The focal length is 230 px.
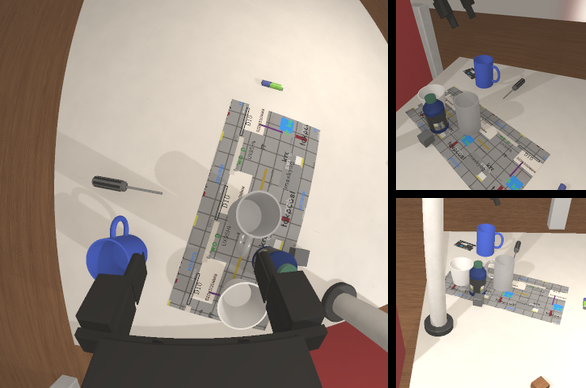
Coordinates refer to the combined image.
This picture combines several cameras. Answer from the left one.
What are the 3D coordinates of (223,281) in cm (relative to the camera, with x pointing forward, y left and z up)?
(42.6, -5.8, -16.9)

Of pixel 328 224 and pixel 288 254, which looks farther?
pixel 328 224

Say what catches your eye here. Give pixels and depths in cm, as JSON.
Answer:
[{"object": "cup", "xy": [241, 305], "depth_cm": 41.5}, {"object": "battery", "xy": [271, 85], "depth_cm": 45.8}, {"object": "screwdriver", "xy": [116, 184], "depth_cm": 43.5}, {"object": "cube", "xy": [300, 255], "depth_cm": 39.5}, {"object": "mug", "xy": [254, 217], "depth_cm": 43.4}]

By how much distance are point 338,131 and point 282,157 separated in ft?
0.565

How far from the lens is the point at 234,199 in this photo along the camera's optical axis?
444 mm

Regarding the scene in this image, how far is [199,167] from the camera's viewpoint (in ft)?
1.493

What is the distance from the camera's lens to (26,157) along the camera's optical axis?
142.7 centimetres

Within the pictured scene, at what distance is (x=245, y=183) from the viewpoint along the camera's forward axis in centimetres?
44.7

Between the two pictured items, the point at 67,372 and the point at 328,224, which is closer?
the point at 328,224

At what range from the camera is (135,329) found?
420 mm

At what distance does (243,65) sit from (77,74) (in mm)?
420

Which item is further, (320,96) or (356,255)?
(320,96)

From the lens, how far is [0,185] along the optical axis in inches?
55.62

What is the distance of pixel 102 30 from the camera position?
51.5 centimetres

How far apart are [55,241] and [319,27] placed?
5.787 feet

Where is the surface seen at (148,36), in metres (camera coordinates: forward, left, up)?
(0.502, 0.119, 0.413)

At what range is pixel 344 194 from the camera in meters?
0.437

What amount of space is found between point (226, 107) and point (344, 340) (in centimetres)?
90.5
